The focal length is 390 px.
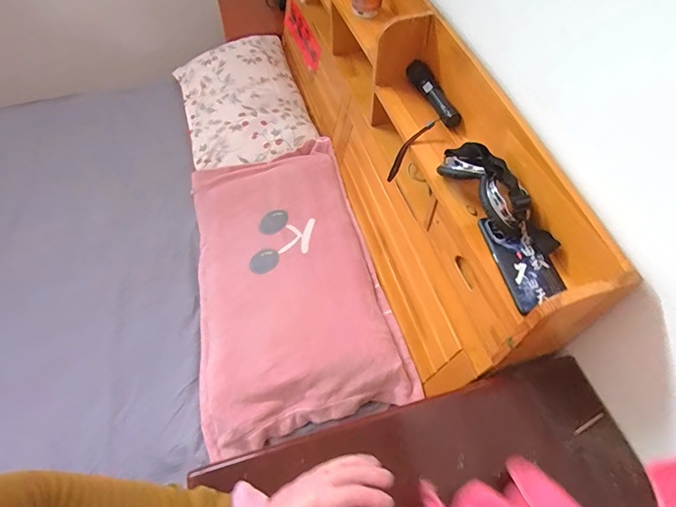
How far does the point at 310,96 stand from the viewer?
1447 millimetres

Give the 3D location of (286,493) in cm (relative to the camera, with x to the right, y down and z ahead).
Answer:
(-5.8, 26.8, 43.8)

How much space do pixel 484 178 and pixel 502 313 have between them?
0.205m

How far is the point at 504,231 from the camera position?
1.924ft

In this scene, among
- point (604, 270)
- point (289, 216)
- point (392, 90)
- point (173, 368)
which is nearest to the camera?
point (604, 270)

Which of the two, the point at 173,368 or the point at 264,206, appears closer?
the point at 173,368

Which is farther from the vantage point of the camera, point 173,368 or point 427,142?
point 173,368

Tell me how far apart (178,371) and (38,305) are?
701mm

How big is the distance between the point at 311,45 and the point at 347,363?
1066 mm

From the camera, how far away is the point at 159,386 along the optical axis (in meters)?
0.923

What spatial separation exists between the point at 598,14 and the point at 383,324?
62.69 inches

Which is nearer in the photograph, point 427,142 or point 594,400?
point 594,400

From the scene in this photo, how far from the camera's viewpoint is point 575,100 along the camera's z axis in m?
1.651

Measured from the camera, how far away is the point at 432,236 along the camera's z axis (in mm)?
739

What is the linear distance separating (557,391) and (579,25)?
5.476 feet

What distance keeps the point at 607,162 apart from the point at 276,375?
148.0 centimetres

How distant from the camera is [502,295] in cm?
56.1

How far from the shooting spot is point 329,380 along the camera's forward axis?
31.84 inches

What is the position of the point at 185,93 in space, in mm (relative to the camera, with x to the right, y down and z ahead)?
(-571, -598, 1460)

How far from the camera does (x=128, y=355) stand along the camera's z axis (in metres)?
0.989

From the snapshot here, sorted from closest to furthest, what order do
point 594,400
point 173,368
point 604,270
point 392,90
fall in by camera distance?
point 604,270
point 594,400
point 392,90
point 173,368

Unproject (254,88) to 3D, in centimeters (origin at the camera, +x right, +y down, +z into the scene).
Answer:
(-29.4, -57.7, 137.2)

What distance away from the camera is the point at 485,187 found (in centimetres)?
58.9
